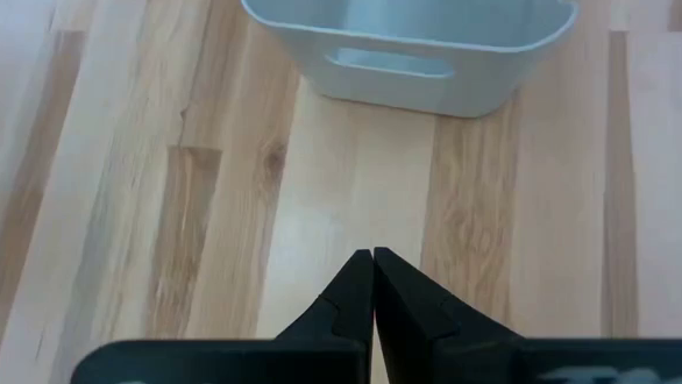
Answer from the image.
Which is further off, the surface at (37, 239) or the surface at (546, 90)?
the surface at (37, 239)

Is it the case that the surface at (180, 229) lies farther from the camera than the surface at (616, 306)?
yes

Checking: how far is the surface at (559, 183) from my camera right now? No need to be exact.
20 cm

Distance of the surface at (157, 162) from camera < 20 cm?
no

